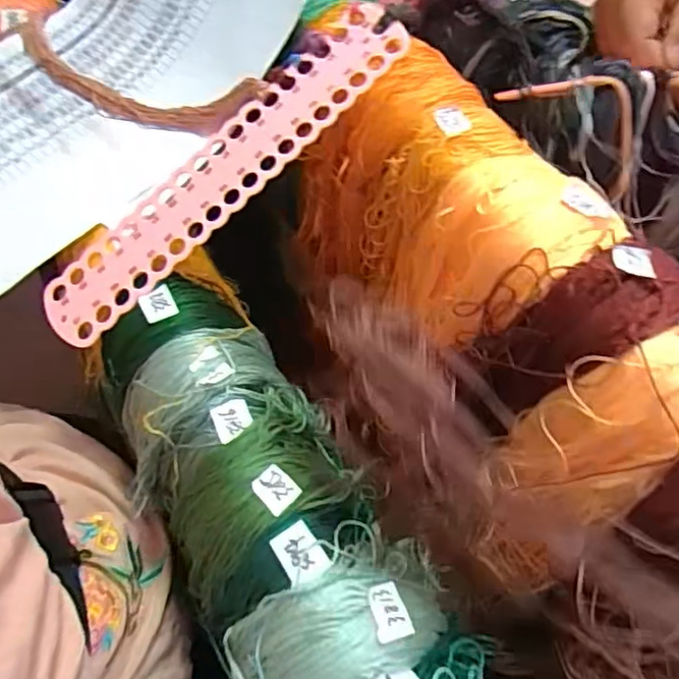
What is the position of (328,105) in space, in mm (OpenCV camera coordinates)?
(-7, -151, 385)

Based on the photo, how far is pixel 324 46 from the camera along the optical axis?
0.40 m

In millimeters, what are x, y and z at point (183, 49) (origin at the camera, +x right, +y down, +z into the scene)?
(-119, -223, 461)

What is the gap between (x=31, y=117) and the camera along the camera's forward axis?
46.1 centimetres

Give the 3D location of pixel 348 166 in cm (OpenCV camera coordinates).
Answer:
(0.6, -11.9, 41.3)

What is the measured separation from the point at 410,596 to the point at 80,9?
0.51 metres

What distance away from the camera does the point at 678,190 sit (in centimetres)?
42.2

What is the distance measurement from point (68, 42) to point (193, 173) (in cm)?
20.0

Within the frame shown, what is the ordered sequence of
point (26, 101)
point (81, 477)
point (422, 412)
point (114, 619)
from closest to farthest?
point (422, 412)
point (114, 619)
point (81, 477)
point (26, 101)

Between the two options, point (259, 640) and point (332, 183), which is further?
point (332, 183)

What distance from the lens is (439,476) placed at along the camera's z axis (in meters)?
0.27

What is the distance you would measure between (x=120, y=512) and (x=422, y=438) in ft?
0.81

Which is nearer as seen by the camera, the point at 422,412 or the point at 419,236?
the point at 422,412

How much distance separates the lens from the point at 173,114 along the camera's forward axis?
1.459 ft

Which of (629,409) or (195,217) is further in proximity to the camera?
(195,217)

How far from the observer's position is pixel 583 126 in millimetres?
333

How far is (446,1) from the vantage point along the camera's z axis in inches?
21.32

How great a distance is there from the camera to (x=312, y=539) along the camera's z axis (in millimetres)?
311

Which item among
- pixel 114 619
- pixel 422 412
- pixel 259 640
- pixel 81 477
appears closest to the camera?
pixel 422 412

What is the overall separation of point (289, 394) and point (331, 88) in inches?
7.78

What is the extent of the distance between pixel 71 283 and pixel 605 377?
0.33 meters

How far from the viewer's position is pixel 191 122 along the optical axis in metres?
0.44

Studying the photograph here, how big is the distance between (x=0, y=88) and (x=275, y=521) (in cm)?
40.4
